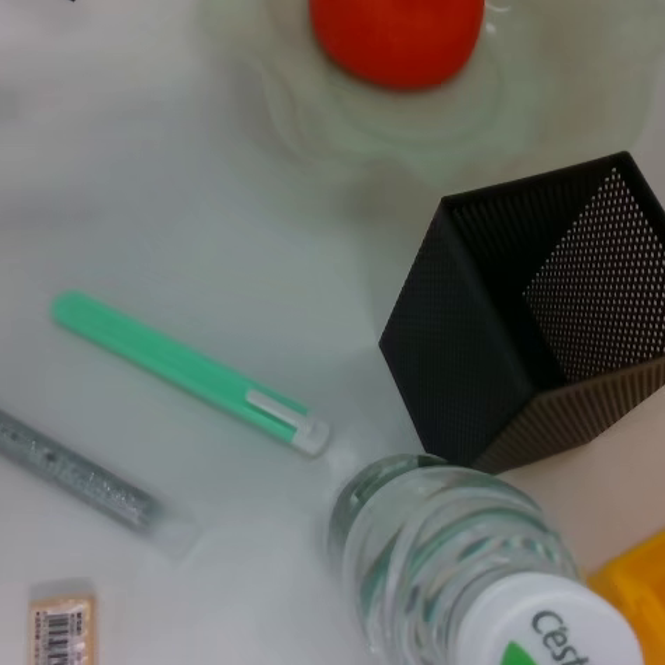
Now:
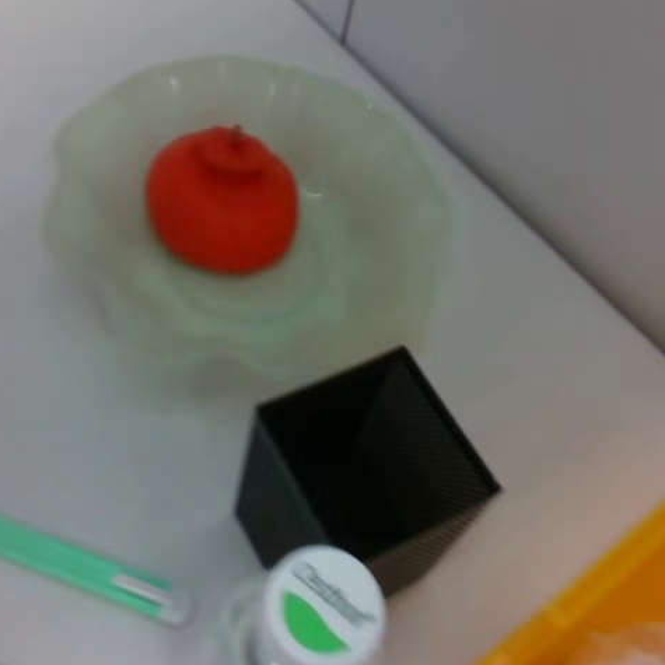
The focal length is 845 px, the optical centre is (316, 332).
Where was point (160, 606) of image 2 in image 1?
[294, 431]
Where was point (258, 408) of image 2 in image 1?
[446, 202]
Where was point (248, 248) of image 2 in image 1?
[422, 56]
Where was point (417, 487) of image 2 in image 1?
[608, 332]
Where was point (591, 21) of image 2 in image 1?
out of view
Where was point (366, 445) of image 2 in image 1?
[542, 287]
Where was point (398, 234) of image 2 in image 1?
[596, 60]
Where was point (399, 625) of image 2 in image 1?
[559, 490]
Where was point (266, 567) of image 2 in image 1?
[413, 406]
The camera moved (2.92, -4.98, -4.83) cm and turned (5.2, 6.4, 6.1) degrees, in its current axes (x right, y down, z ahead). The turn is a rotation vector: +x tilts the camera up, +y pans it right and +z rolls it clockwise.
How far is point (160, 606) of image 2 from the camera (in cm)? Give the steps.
Match in image 1: (294, 431)
Lens distortion: small
Without the rotation = (294, 431) rotated by (-5.2, -6.4, -6.1) degrees = (213, 518)
Parallax in y = 518 - 606 = -88 px
Pixels from centre = 518 - 332 = 186 px
Depth = (focal length · move down - pixels from centre · move ahead) / parallax = (845 · (-4.98) - 186 · (-4.83)) / (-88) = (-4208.1 - (-898.38)) / (-88) = -3309.72 / (-88) = 37.6 cm
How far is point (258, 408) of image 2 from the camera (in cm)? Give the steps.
Match in image 1: (446, 202)
Lens distortion: small
Without the rotation = (446, 202) rotated by (-5.2, -6.4, -6.1) degrees = (340, 273)
Parallax in y = 273 - 408 = -135 px
Pixels from centre = 273 - 332 = -59 px
Depth = (focal length · move down - pixels from centre · move ahead) / parallax = (845 · (-4.98) - (-59) · (-4.83)) / (-135) = (-4208.1 - 284.97) / (-135) = -4493.07 / (-135) = 33.3 cm
